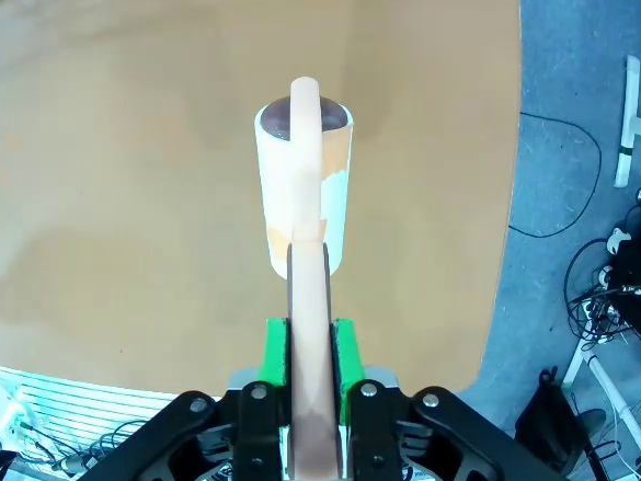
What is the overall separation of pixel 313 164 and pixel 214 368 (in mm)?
396

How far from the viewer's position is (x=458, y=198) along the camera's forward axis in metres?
0.377

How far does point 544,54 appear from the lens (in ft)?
4.209

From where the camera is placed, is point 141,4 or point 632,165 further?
point 632,165

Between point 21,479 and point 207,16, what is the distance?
56.23 inches

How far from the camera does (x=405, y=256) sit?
15.87 inches

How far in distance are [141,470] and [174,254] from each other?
35.8 centimetres

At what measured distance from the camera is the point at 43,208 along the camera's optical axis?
398mm

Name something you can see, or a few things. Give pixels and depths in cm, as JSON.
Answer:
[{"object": "lint roller", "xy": [302, 184], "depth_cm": 15.9}]

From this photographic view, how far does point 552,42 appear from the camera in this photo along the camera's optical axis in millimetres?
1258

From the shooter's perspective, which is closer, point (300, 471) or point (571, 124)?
point (300, 471)

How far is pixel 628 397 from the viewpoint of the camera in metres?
2.166

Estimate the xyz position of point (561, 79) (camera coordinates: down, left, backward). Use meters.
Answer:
(-0.660, -0.979, -1.319)

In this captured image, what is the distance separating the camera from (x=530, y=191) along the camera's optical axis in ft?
5.027

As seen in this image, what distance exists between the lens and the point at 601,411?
221.7 cm

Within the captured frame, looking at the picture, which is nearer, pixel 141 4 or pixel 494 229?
pixel 141 4

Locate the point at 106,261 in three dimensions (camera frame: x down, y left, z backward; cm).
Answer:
(2.4, 25.1, -42.2)

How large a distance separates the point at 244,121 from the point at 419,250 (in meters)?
0.214
